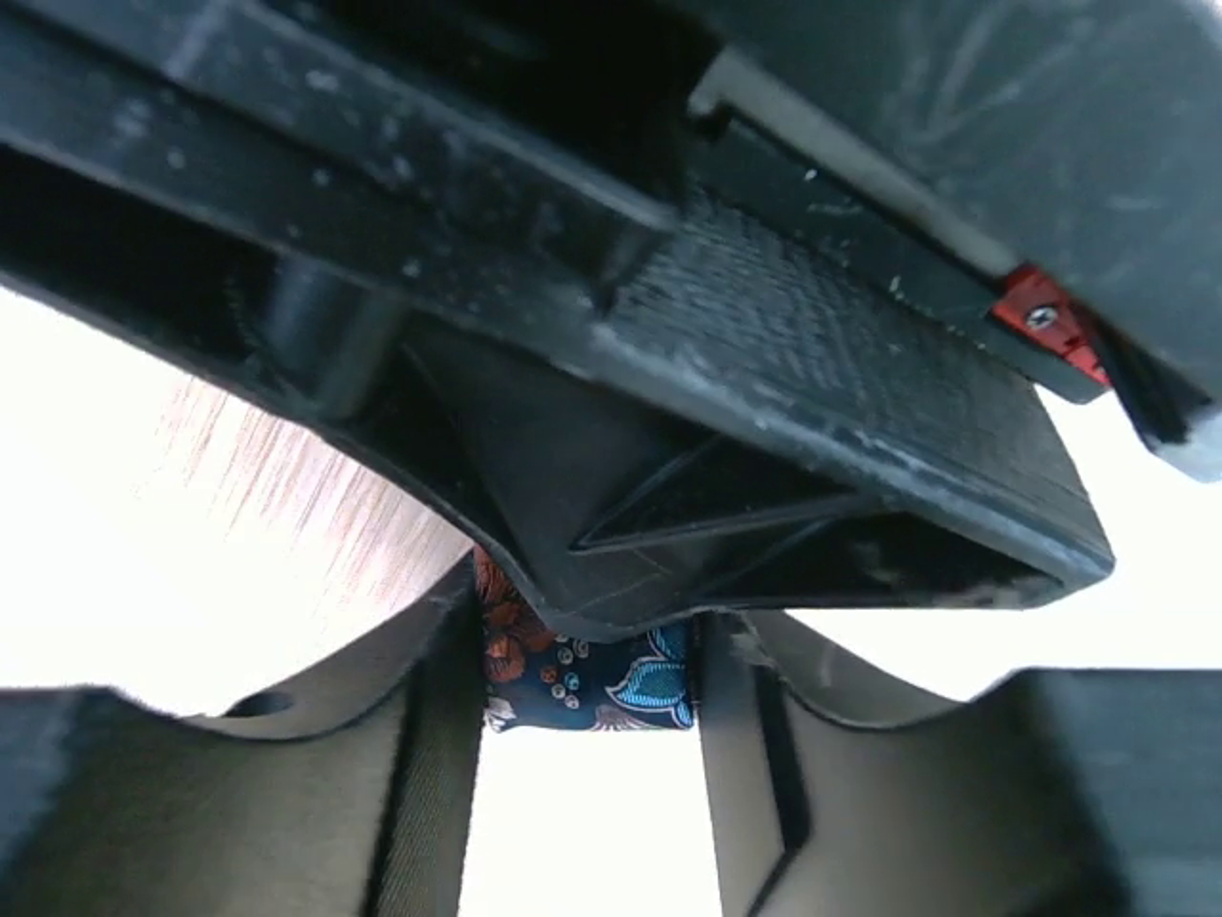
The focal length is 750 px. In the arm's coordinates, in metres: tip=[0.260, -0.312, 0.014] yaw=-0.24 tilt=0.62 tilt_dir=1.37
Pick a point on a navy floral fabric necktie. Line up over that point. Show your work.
Navy floral fabric necktie: pixel (548, 679)
Spot straight below the gripper: (596, 552)
Gap right in the picture ≈ -0.007 m
Gap up in the picture ≈ -0.013 m
Picture right, in the arm's axes = (cos(yaw), sin(yaw)) = (cos(-0.24), sin(-0.24)) = (0.971, -0.238)
Picture up, in the arm's axes = (-sin(yaw), cos(yaw)) = (0.238, 0.971)
Move = gap right × picture right + gap up × picture up = -0.007 × (0.971, -0.238) + (-0.013) × (0.238, 0.971) = (-0.010, -0.011) m
Target = tip + move = (0.260, -0.312) + (-0.010, -0.011) = (0.250, -0.323) m
Distance to move = √((-0.010)² + (-0.011)²) = 0.015 m
Lined up already (within 0.02 m)? 0.015 < 0.02, so yes
